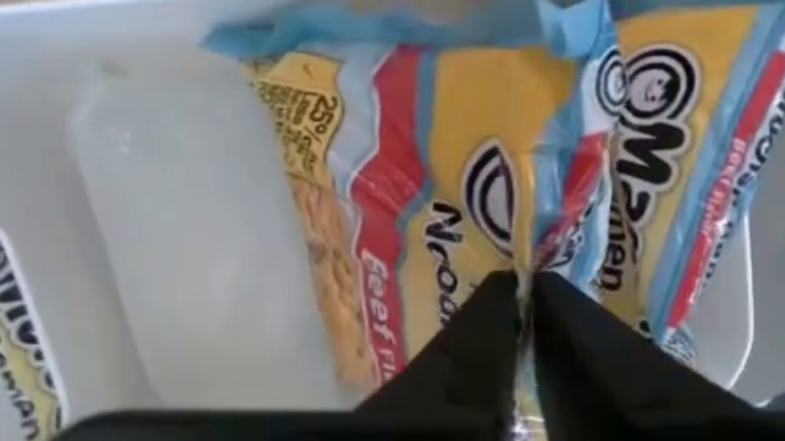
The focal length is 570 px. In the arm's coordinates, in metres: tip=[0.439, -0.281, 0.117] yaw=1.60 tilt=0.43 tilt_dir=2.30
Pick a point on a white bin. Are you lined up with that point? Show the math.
White bin: pixel (167, 76)
Going straight down, the gripper lands at: (402, 224)
Gap right in the picture ≈ -0.077 m
Gap up in the picture ≈ 0.051 m
Picture right, in the arm's axes = (cos(yaw), sin(yaw)) = (cos(1.60), sin(1.60)) = (-0.029, 1.000)
Picture up, in the arm's axes = (-sin(yaw), cos(yaw)) = (-1.000, -0.029)
Move = gap right × picture right + gap up × picture up = -0.077 × (-0.029, 1.000) + 0.051 × (-1.000, -0.029) = (-0.049, -0.078) m
Goal = tip + move = (0.439, -0.281) + (-0.049, -0.078) = (0.390, -0.359) m
Distance to move = √((-0.049)² + (-0.078)²) = 0.092 m
Lined up (within 0.02 m)? 0.092 ≥ 0.02, so no
